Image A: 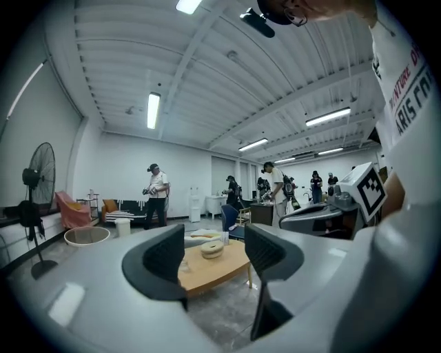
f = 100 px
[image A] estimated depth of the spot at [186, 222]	2.99 m
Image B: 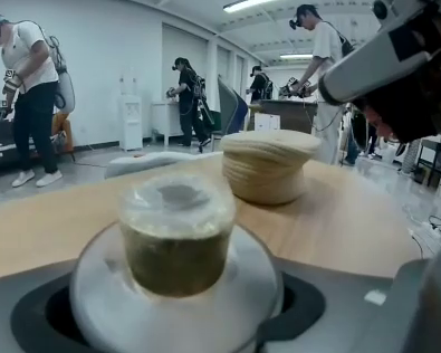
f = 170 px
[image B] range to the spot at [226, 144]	0.26 m
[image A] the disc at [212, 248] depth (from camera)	0.80 m
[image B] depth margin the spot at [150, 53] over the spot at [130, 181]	2.28 m
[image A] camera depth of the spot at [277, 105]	1.78 m
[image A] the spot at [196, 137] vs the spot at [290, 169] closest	the spot at [196, 137]
